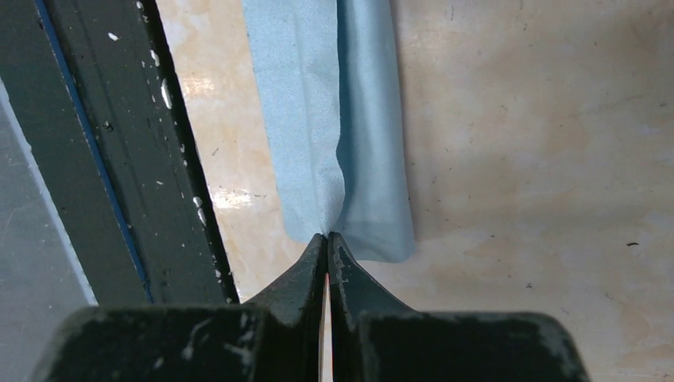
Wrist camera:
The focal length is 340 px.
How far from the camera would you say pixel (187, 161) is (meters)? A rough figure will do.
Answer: Pixel (187, 161) sits about 0.19 meters away.
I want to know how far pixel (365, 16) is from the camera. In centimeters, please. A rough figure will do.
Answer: Maybe 13 centimeters.
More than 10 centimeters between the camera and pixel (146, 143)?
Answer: Yes
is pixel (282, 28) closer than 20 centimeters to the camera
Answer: Yes
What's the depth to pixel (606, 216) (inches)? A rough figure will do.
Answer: I'd estimate 5 inches.
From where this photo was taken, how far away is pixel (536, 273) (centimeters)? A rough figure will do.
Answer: It's roughly 15 centimeters from the lens.
